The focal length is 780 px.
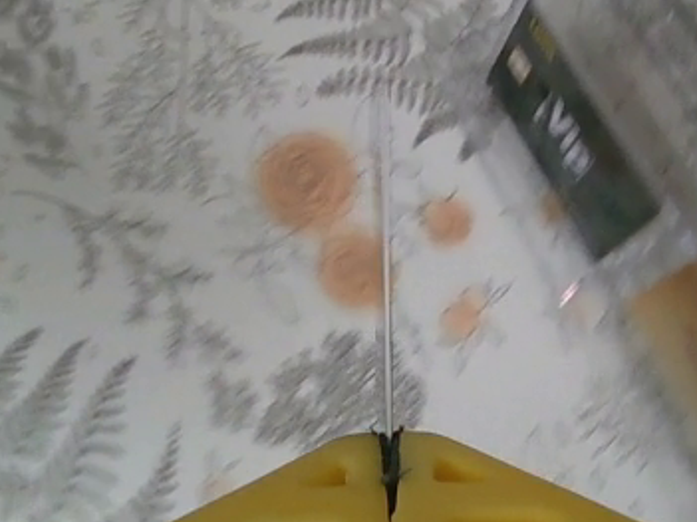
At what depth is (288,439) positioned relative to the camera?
0.918 feet

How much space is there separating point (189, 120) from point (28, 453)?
5.35 inches

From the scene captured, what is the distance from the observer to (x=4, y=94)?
1.044ft

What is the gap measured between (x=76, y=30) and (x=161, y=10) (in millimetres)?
37

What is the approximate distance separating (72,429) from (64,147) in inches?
4.29

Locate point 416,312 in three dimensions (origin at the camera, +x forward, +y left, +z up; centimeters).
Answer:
(28.8, -2.5, -1.9)

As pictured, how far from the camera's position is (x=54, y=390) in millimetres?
288

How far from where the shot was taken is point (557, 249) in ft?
0.957

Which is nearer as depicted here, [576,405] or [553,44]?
[553,44]

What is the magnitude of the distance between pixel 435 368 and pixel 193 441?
89 millimetres

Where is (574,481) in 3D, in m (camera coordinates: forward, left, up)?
(0.272, -0.078, -0.075)

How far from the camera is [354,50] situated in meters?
0.316

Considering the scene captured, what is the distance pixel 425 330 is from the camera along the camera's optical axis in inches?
11.28

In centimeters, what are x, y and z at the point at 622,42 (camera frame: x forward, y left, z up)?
(31.1, -11.4, 9.1)

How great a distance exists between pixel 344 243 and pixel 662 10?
0.550 ft

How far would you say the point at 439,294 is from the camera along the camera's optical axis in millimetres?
290

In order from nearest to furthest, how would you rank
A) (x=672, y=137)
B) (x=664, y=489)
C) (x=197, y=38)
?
(x=664, y=489)
(x=672, y=137)
(x=197, y=38)

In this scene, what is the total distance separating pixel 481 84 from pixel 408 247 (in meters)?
0.075

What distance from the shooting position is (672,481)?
270 mm

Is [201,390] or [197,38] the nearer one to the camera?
[201,390]

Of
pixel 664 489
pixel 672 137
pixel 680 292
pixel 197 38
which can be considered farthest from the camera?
pixel 197 38

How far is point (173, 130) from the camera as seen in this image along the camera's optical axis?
1.020 feet

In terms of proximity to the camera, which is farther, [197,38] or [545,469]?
[197,38]
